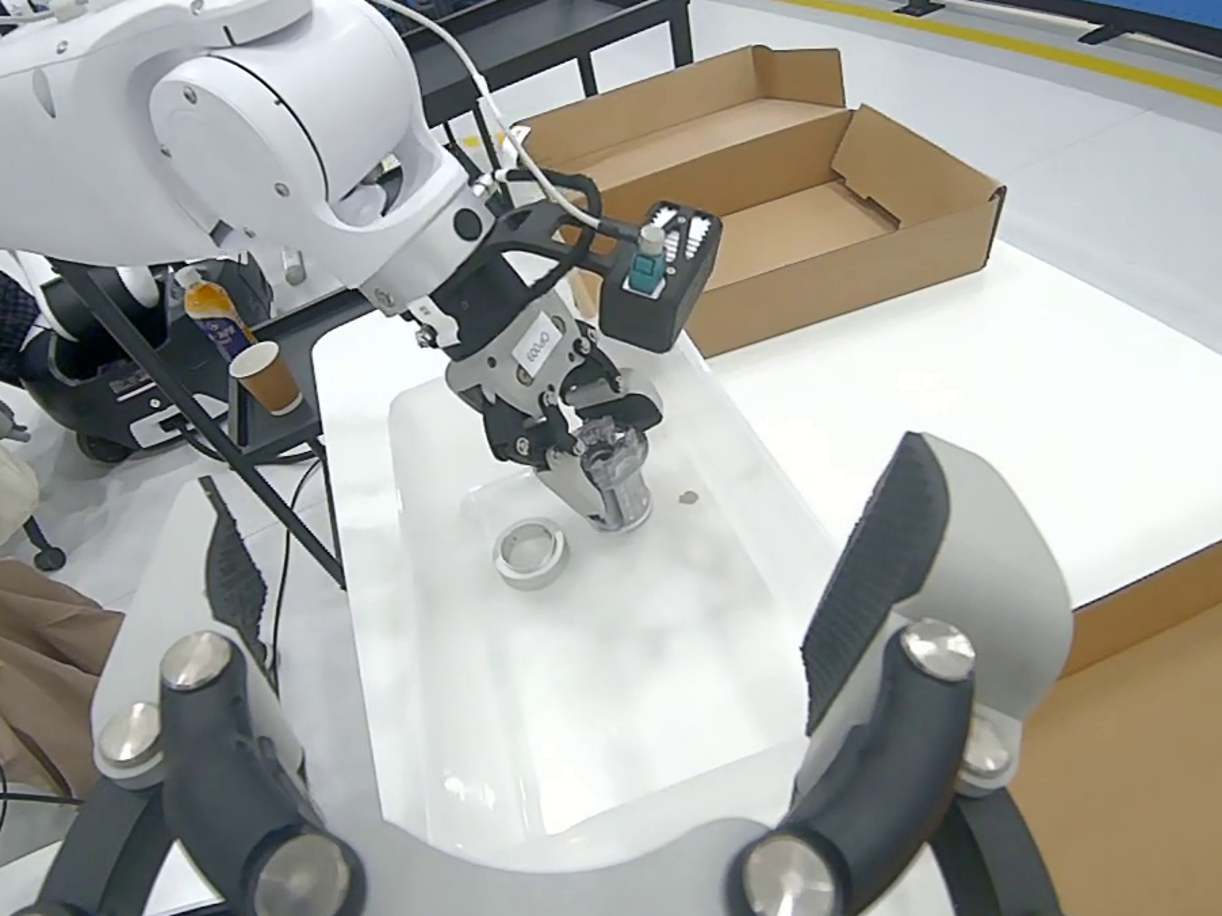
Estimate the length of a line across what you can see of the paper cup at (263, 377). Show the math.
Actual span ≈ 12.4 cm
Opposite edges: (249, 347), (282, 414)
Span in pixels = √((282 − 249)² + (414 − 347)²) = 75 px
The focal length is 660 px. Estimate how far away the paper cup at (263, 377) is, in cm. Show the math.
Distance = focal length × actual span ÷ span in pixels = 660 × 12.4 ÷ 75 = 109.1 cm
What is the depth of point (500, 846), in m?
0.306
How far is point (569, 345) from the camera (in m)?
0.358
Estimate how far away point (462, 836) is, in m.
0.310
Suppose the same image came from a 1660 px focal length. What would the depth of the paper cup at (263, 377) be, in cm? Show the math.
Distance = focal length × actual span ÷ span in pixels = 1660 × 12.4 ÷ 75 = 274.5 cm
